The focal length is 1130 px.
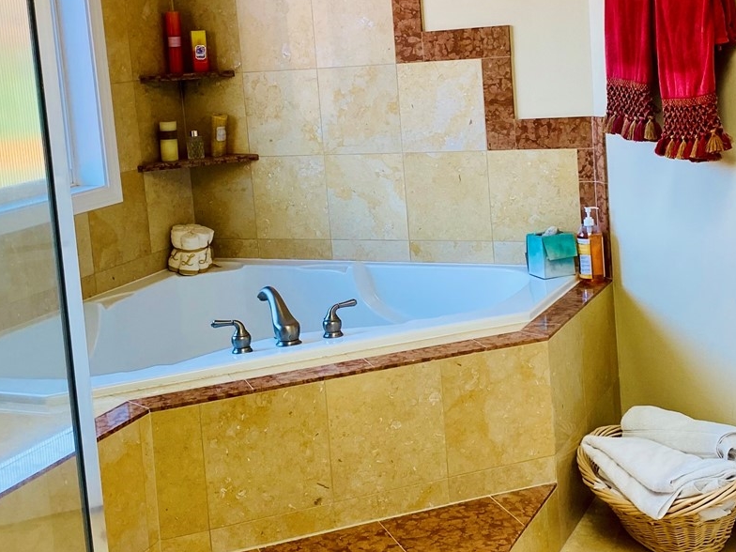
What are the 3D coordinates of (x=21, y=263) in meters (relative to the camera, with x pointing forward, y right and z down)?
(1.66, -0.50, -0.02)

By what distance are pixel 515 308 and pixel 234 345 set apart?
796 mm

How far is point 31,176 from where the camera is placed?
1.65 meters

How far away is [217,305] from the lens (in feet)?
12.4

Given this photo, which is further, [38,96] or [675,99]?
[675,99]

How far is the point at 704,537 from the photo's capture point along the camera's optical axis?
2792mm

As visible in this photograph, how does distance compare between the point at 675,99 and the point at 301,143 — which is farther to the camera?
the point at 301,143

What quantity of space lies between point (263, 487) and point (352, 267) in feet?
3.73

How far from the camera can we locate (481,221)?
3.55 metres

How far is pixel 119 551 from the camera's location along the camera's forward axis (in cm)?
250

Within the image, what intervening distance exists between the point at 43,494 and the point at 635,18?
192cm

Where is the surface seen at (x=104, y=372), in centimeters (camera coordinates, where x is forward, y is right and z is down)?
(347, -79, 29)

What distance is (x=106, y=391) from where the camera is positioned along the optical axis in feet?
8.70

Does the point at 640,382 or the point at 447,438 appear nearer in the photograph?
the point at 447,438

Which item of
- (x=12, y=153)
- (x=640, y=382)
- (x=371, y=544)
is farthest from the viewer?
(x=640, y=382)

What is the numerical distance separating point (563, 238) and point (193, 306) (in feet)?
4.06

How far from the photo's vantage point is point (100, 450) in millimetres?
2416

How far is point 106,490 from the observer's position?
2453 millimetres

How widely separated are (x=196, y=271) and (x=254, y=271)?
19cm

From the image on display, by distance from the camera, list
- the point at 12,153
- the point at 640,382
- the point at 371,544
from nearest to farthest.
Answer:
the point at 12,153 < the point at 371,544 < the point at 640,382

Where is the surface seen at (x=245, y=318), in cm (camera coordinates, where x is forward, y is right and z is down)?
(379, -41, 14)

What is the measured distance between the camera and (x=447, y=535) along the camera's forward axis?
2.70m

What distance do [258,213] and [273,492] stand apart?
4.48ft
